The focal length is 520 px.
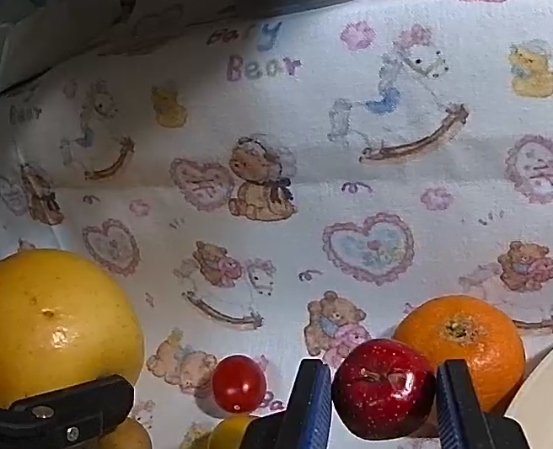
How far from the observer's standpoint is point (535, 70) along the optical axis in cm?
14.1

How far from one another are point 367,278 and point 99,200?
13.0 cm

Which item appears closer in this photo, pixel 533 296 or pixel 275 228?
pixel 533 296

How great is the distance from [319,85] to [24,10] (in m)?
0.161

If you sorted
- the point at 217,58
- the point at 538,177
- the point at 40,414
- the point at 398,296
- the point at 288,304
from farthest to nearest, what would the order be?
the point at 288,304 → the point at 398,296 → the point at 217,58 → the point at 538,177 → the point at 40,414

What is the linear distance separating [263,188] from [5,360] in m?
0.122

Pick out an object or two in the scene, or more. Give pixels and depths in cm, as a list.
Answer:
- small red apple (387,387): 11.4 cm
- red cherry tomato (239,382): 20.6 cm
- small tan fruit (124,446): 19.1 cm

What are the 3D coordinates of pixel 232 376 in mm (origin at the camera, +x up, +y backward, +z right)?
(-62, -208, -20)

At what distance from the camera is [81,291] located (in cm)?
19.7

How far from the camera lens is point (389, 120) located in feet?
0.546

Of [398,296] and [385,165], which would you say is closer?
[385,165]

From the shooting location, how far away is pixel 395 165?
175 mm

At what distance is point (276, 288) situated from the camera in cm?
22.6

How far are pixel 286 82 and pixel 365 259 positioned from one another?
0.248 ft

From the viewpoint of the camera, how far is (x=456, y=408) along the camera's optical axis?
9.4 centimetres

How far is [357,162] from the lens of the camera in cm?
17.9

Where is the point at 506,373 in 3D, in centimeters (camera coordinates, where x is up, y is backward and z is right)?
(-5.0, -15.4, 7.5)

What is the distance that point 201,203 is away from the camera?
0.216 meters
